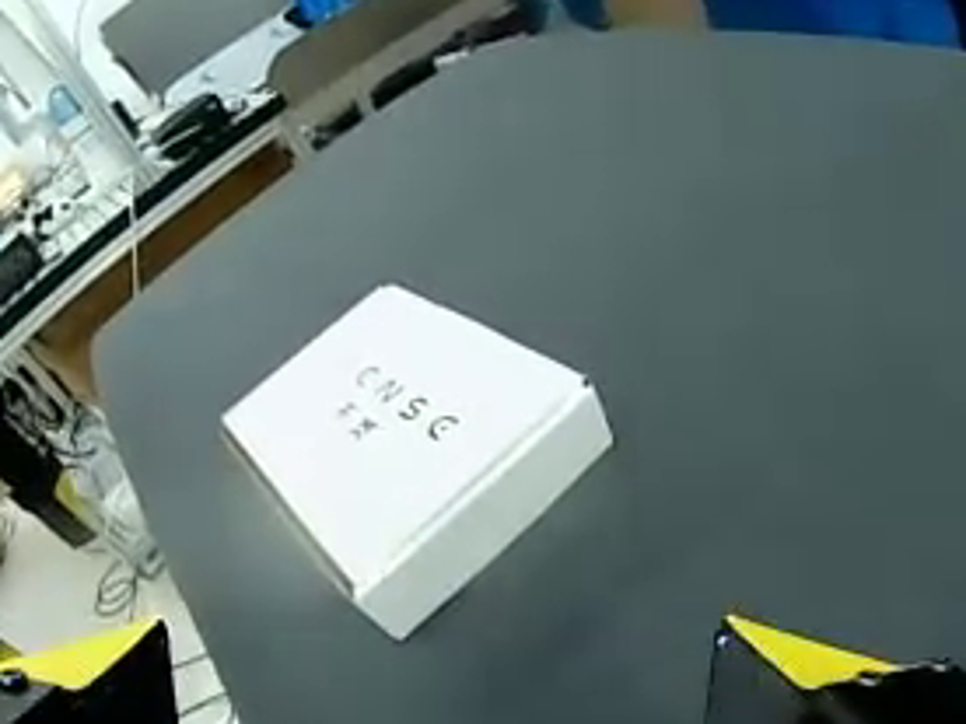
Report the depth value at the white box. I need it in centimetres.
34.2 cm
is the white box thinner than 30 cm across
yes
